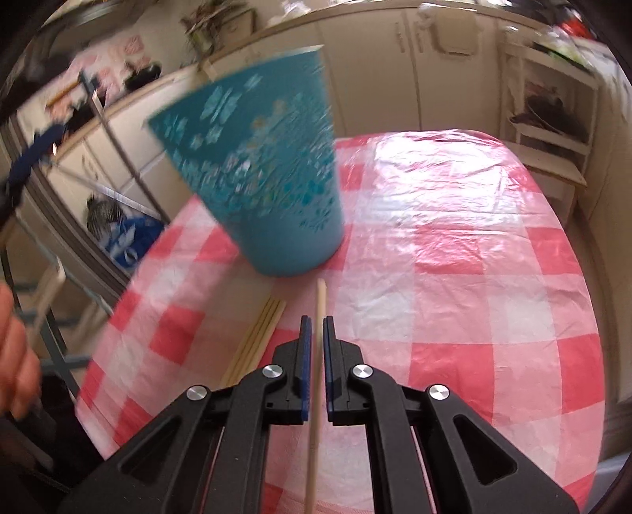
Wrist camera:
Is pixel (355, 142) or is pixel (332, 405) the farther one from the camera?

Pixel (355, 142).

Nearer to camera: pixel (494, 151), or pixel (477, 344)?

Pixel (477, 344).

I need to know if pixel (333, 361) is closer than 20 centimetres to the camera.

Yep.

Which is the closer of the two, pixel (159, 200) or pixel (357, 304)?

Pixel (357, 304).

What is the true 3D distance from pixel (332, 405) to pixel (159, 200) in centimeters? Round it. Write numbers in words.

One hundred twenty-nine centimetres.

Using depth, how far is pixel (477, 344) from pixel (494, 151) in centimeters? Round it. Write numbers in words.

Twenty-eight centimetres.

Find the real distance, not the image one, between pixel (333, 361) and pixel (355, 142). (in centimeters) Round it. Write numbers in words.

Thirty-four centimetres.

